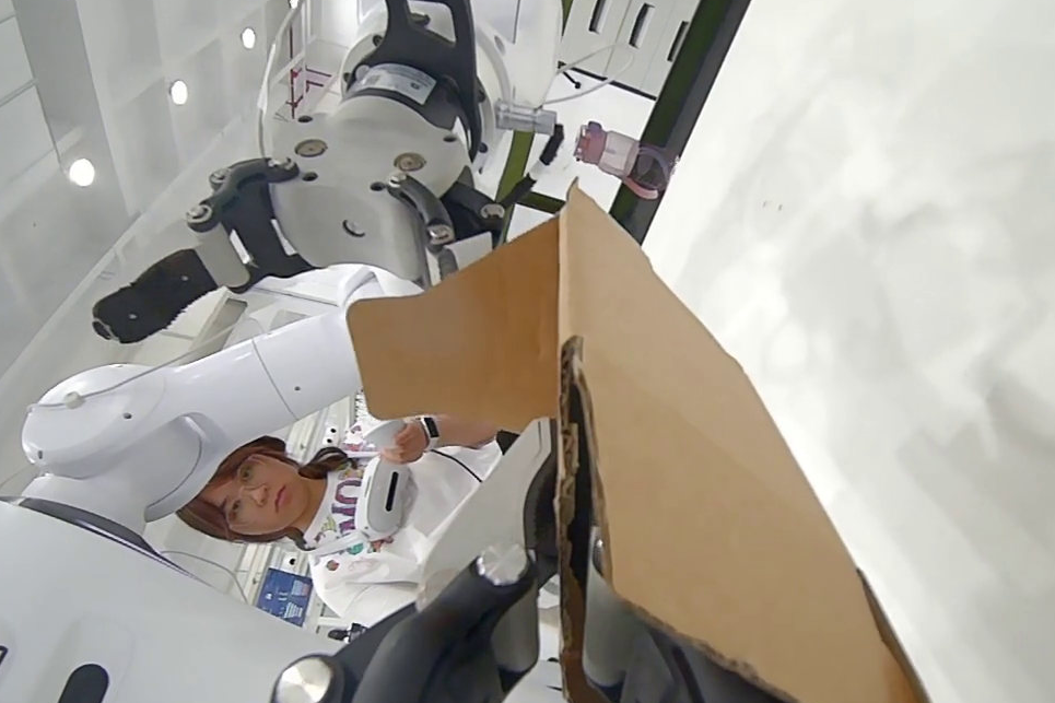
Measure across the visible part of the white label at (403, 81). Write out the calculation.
Real size ≈ 2.8 cm
Edge pixels: (367, 73), (432, 89)
Size in pixels = √((432 − 367)² + (89 − 73)²) = 67 px
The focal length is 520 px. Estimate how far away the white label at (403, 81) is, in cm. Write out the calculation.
Depth = focal length × real size ÷ size in pixels = 520 × 2.8 ÷ 67 = 21.7 cm
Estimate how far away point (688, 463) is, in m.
0.090
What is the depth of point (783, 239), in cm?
35.5
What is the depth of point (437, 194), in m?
0.194
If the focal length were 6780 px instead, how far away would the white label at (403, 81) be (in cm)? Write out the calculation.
Depth = focal length × real size ÷ size in pixels = 6780 × 2.8 ÷ 67 = 283.3 cm
